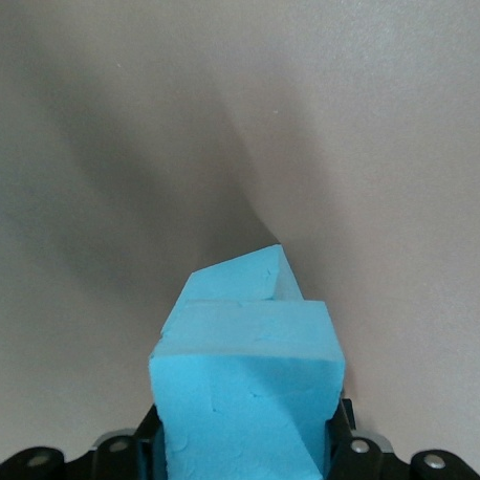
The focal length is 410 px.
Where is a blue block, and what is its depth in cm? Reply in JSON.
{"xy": [247, 364], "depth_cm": 12.1}
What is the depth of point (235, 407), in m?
0.123
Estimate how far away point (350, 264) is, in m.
0.243
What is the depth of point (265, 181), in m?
0.224
